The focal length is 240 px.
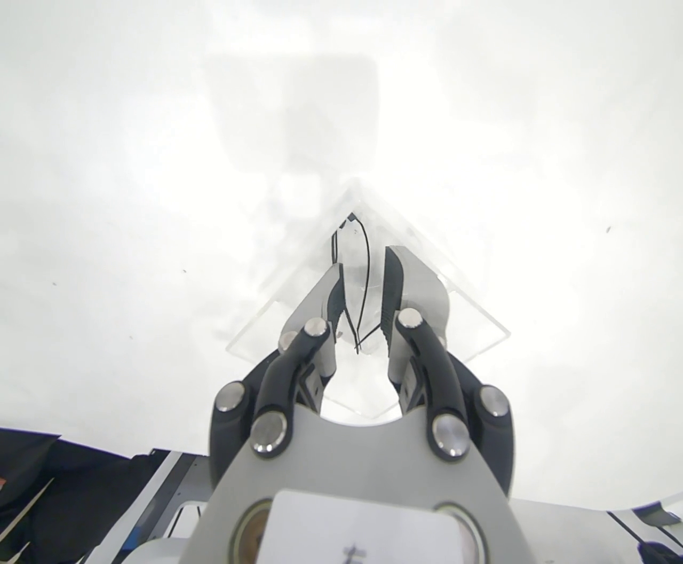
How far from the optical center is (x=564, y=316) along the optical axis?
0.156 meters

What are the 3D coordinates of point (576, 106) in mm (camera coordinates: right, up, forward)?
(88, 65, 98)

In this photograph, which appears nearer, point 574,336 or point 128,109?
point 128,109

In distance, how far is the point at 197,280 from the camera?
138 millimetres

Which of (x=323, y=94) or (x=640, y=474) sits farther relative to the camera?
(x=640, y=474)

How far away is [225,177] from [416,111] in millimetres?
89

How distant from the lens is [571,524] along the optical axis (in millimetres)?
1987

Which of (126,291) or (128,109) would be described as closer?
(128,109)

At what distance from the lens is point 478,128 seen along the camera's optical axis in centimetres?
10.2

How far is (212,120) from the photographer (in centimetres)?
9.9

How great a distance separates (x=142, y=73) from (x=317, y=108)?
2.62 inches

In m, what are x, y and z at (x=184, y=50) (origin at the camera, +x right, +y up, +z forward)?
(-0.066, 0.079, 0.088)

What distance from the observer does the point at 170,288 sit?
5.54 inches

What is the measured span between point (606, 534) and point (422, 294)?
3.737 metres

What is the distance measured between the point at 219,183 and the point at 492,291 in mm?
160

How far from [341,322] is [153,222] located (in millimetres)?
115

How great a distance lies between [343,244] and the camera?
0.420 ft

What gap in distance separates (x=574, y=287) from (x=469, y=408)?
128 mm

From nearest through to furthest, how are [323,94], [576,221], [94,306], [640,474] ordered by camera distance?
[323,94] < [576,221] < [94,306] < [640,474]

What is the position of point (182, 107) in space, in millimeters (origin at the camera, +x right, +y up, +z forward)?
(-73, 63, 97)

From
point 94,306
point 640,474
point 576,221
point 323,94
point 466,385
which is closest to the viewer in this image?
point 466,385

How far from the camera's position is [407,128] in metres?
0.101

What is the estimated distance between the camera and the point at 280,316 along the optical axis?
15.3 cm
